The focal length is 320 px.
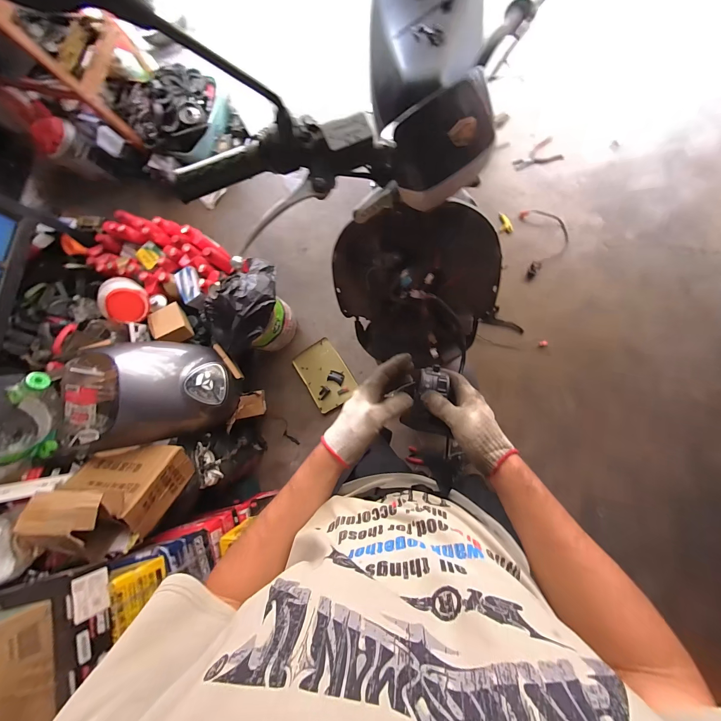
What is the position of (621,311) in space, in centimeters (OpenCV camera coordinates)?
(112.8, -21.2, 139.7)

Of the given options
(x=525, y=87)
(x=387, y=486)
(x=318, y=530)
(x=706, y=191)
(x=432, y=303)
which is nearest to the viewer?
(x=318, y=530)

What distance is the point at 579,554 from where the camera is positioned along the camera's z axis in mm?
344

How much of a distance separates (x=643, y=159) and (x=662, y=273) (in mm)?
583

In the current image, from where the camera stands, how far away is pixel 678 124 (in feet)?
5.254

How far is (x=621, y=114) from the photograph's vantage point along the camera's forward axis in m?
1.618

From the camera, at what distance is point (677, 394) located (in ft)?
4.223

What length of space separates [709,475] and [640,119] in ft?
5.637

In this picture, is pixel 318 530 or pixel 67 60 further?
pixel 67 60

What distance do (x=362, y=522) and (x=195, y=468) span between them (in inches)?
43.62

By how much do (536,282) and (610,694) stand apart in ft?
4.860

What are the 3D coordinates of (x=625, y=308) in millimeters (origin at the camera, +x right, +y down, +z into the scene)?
(1146, -226, 1396)

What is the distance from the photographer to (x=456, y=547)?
0.310 meters

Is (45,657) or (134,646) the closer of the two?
(134,646)

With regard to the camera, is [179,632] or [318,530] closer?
[179,632]

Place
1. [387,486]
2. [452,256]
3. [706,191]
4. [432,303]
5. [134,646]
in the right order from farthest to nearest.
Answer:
[706,191]
[432,303]
[452,256]
[387,486]
[134,646]

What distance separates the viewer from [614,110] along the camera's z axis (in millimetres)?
1630

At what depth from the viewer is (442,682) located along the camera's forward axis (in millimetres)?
192

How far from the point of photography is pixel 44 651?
642mm

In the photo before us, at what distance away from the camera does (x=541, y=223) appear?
146.0 centimetres

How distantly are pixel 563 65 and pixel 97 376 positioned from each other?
2710 mm

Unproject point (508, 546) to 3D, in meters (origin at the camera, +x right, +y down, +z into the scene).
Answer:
(0.204, 0.256, 0.445)

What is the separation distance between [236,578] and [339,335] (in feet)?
4.202
